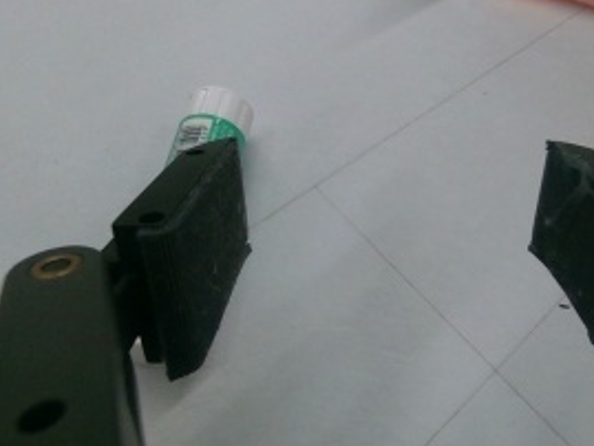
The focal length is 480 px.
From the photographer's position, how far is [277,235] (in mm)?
176

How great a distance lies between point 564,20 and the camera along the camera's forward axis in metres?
0.236

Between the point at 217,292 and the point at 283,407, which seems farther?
the point at 283,407

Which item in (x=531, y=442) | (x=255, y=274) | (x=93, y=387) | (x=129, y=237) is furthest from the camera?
(x=255, y=274)

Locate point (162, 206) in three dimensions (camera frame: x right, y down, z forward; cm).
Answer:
(-2.3, -0.3, 8.5)

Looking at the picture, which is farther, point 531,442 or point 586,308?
point 531,442

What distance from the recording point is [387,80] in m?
0.215

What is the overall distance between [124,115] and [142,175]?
0.033 m

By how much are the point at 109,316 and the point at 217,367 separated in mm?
89

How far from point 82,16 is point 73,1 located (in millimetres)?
13

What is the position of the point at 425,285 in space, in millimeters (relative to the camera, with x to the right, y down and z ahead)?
(45, 22, 164)

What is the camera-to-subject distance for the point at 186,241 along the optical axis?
84 mm

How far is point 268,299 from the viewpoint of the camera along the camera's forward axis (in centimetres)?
16.4

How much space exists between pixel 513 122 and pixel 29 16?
0.227 m

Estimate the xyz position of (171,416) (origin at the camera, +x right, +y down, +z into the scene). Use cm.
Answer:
(-3.6, 5.6, 14.6)

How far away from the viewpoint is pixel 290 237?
17.6 cm

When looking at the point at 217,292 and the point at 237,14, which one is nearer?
the point at 217,292

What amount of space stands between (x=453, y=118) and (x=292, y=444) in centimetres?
14.5

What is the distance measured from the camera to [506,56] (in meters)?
0.223

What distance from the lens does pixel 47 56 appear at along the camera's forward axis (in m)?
0.224

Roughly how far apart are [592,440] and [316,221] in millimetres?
115

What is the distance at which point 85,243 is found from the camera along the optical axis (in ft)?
0.579

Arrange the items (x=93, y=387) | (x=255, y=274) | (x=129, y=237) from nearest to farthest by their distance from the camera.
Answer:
(x=93, y=387), (x=129, y=237), (x=255, y=274)
